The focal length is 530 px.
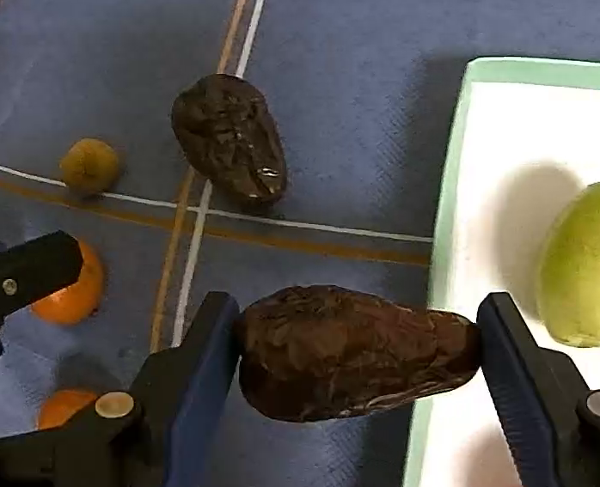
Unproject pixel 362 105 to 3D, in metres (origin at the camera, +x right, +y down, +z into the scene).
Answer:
(0.025, -0.055, 0.205)

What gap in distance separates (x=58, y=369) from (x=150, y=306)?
0.054m

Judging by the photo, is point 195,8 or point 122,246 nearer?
point 122,246

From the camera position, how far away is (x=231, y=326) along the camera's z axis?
113 millimetres

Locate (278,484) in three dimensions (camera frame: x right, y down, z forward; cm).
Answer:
(-0.9, 8.7, 17.5)

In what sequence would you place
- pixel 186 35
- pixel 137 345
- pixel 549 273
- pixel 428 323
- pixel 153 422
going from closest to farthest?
pixel 153 422, pixel 428 323, pixel 549 273, pixel 137 345, pixel 186 35

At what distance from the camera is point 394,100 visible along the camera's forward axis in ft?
0.662

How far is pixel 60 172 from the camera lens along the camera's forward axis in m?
0.234

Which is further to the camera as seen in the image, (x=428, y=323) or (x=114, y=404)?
(x=428, y=323)

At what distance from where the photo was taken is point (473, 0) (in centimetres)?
20.3

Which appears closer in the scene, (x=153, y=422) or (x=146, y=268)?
(x=153, y=422)

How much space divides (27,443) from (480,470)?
140 mm

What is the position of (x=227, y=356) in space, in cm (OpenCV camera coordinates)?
(-1.5, 2.4, 10.9)

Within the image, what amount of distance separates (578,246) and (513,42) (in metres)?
0.102

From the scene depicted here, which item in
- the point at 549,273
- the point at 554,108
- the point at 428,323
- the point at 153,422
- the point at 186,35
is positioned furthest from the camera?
the point at 186,35

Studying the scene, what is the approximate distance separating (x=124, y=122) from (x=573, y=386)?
214mm

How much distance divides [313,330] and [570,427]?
5.4 centimetres

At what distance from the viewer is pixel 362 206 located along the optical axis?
0.195 metres

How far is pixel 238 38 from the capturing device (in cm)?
22.8

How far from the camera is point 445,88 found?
0.648 ft

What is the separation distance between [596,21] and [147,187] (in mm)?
208

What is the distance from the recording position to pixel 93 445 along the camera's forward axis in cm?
7.3

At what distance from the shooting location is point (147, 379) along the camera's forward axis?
3.51 inches
